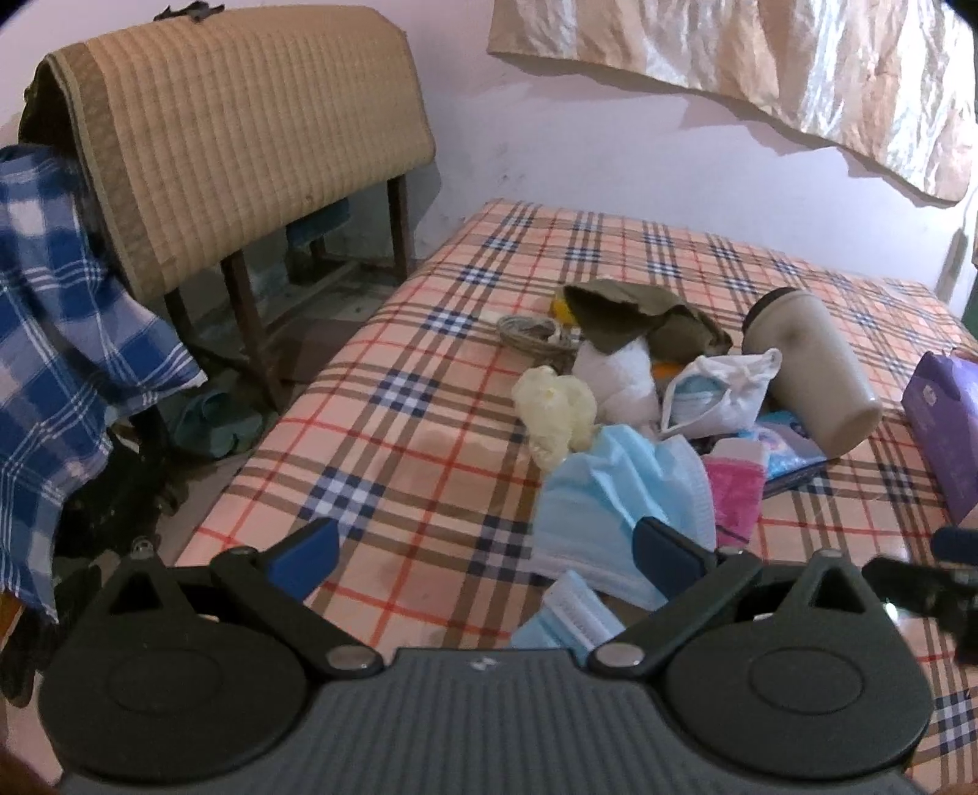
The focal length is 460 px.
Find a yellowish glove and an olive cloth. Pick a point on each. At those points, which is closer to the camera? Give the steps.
Yellowish glove: at (557, 410), depth ≈ 24.5 cm
Olive cloth: at (636, 318), depth ≈ 28.6 cm
Comparison: 24.5 < 28.6
Closer to the camera: yellowish glove
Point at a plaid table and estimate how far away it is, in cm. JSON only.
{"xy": [428, 416], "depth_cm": 31.1}
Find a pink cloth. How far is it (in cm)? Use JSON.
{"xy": [737, 496], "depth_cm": 20.8}
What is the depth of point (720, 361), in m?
0.236
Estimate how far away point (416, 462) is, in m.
0.285
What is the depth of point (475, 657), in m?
0.060
